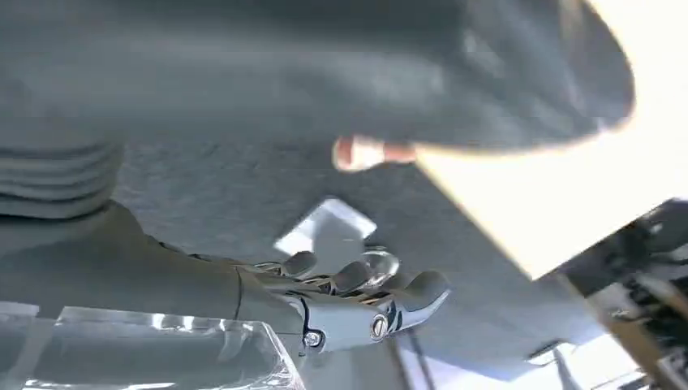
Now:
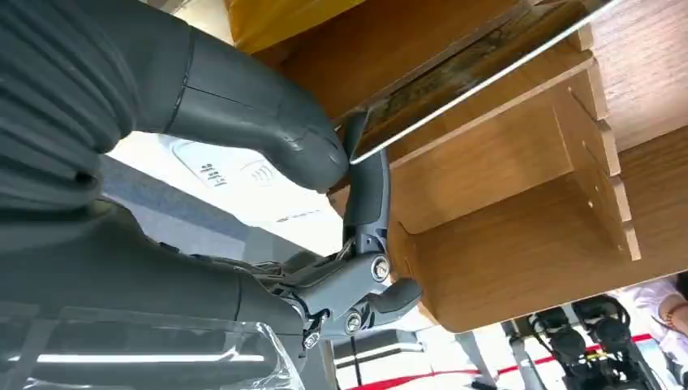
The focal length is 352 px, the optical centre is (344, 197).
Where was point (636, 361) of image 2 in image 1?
out of view
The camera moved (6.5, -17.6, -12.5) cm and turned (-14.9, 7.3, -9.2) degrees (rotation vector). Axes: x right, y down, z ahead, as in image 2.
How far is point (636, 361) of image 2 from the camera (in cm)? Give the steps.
In image 1: out of view, so can't triangulate
Depth ≈ 147.4 cm
